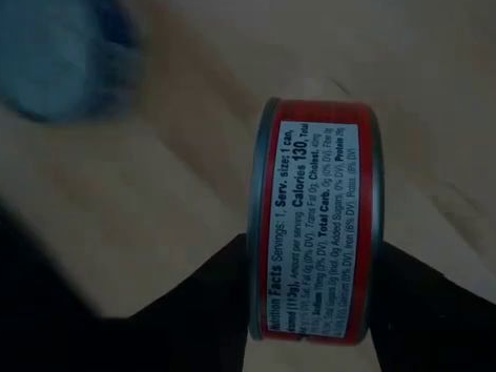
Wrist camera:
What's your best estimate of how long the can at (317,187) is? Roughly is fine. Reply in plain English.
Approximately 63 mm.

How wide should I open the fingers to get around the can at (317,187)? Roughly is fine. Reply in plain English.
About 32 mm, judging by the image.

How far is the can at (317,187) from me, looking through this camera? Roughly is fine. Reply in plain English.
Around 79 mm.

